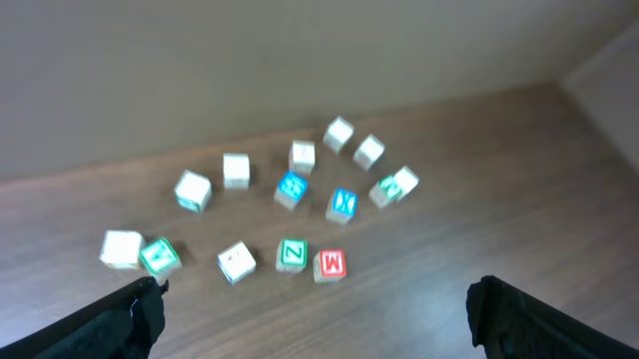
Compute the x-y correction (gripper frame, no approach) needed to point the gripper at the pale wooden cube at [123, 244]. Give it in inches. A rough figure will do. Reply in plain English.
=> The in-plane displacement from the gripper axis to the pale wooden cube at [123, 244] amounts to 8 inches to the left and 5 inches down.
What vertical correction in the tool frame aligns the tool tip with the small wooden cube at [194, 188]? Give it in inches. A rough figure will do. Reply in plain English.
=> The gripper's vertical error to the small wooden cube at [194, 188], expressed in its own frame, is 4 inches down.
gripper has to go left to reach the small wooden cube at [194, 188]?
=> Yes.
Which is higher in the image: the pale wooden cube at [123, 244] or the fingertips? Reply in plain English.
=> The pale wooden cube at [123, 244] is higher in the image.
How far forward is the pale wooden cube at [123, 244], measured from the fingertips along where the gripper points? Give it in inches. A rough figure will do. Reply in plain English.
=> The gripper's remaining advance to be level with the pale wooden cube at [123, 244] is 8 inches.
